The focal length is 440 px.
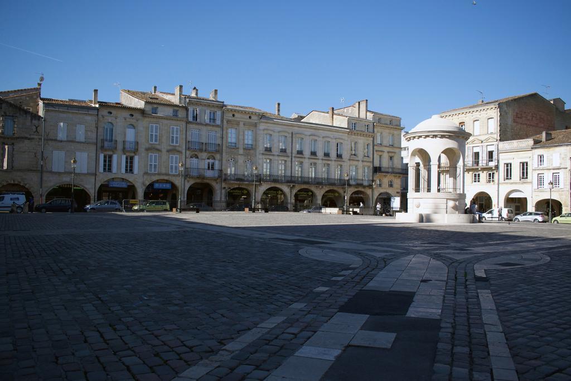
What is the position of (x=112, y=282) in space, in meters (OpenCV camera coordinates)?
(-2.76, 1.47, 7.09)

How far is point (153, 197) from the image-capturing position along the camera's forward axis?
49094 millimetres

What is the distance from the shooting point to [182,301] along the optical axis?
601 centimetres

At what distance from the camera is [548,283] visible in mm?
7605

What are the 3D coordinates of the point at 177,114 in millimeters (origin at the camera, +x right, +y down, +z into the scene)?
(-12040, -8524, 49406)

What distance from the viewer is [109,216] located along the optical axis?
93.6ft

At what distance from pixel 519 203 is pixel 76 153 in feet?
159

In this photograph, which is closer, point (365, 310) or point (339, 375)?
point (339, 375)

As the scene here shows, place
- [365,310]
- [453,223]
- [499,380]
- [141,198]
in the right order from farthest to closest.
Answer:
[141,198], [453,223], [365,310], [499,380]

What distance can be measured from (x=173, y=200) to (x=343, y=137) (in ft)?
81.3

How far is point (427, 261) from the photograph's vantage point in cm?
1006

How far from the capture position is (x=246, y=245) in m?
12.8

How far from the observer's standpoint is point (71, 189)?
146ft

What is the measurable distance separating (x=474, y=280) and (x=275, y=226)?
14.5 meters

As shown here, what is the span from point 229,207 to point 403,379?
4867cm

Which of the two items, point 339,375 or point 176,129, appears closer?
point 339,375

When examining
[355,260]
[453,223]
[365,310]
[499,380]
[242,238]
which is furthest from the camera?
[453,223]

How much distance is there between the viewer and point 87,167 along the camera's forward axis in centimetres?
4447

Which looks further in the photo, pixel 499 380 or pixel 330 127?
pixel 330 127

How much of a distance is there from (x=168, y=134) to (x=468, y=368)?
47.7 meters

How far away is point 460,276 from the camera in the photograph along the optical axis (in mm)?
8383

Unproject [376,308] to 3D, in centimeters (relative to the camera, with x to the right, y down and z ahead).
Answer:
(118, 154, 578)

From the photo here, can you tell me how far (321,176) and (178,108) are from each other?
67.7 feet
